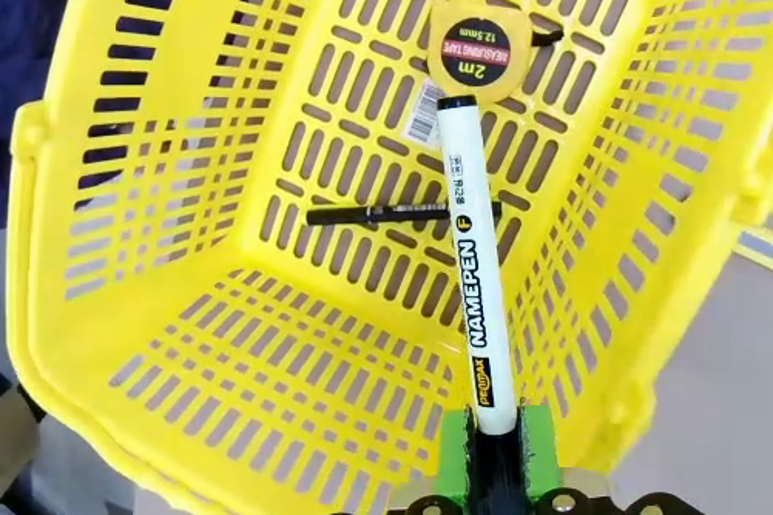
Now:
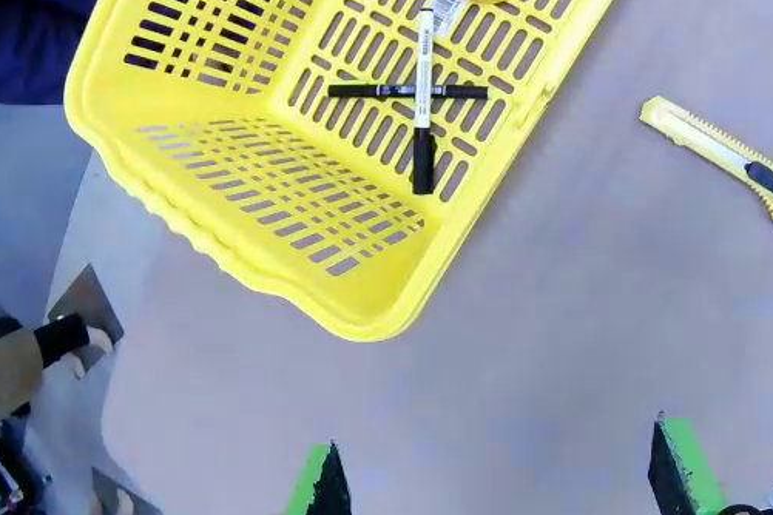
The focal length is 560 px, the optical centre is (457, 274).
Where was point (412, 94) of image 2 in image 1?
[409, 219]
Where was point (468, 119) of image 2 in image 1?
hidden
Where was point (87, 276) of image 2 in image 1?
hidden
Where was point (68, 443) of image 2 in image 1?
[76, 482]
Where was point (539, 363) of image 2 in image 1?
hidden
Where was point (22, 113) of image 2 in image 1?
out of view
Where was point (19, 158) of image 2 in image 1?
out of view
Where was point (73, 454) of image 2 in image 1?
[83, 492]
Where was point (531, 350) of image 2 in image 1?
hidden
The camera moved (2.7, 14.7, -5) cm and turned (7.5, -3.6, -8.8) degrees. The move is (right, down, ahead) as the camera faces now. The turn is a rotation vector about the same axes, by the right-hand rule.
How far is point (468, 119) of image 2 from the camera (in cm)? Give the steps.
Same point in image 1: hidden, so can't triangulate
Depth ≈ 40.9 cm
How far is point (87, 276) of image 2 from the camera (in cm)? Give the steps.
Same point in image 1: hidden, so can't triangulate
Depth ≈ 161.5 cm
